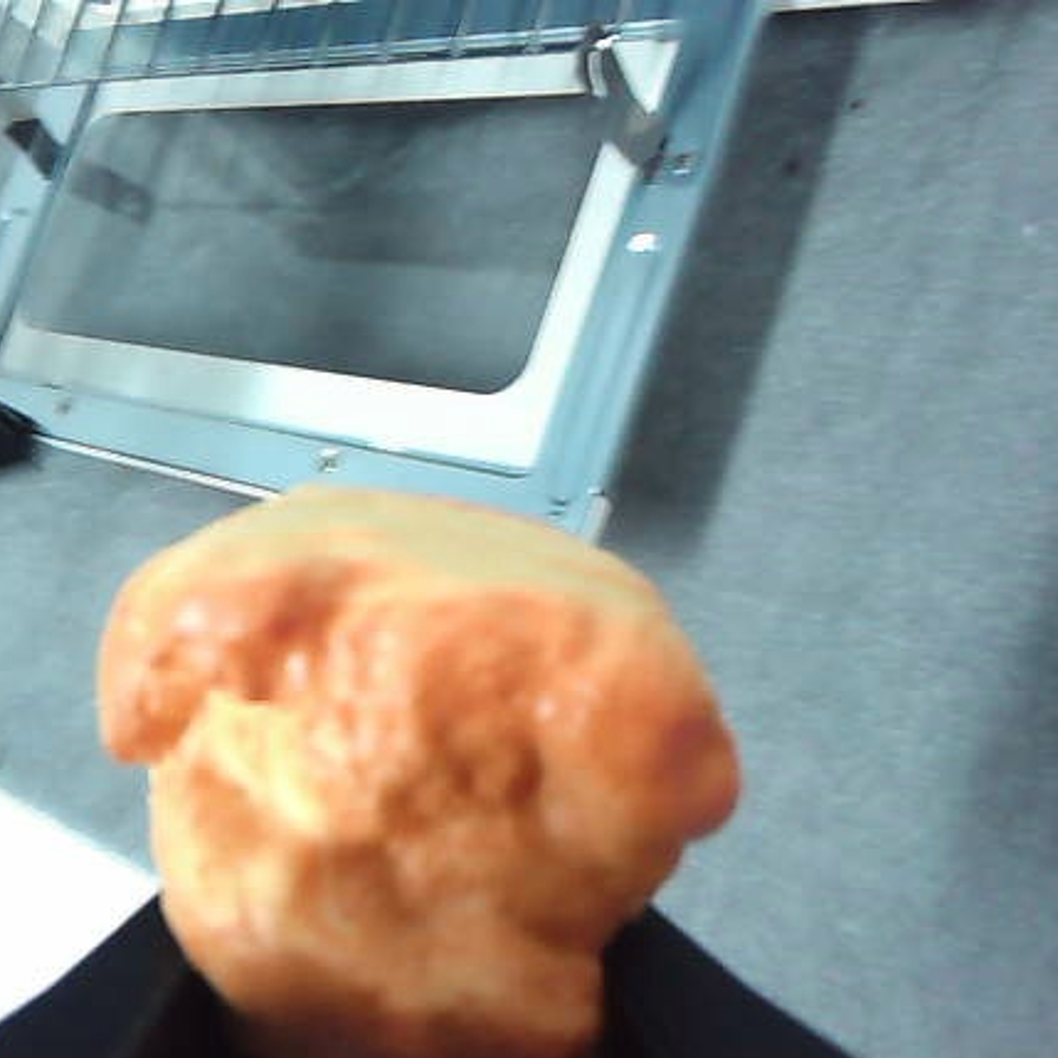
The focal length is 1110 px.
Question: Any idea how wide the bread at (408, 790) is? Tell me briefly.
Answer: Around 2 inches across.

Question: What's the z-distance of the bread at (408, 790) from the camera? Tell me briefly.
Answer: About 3 inches from the camera.

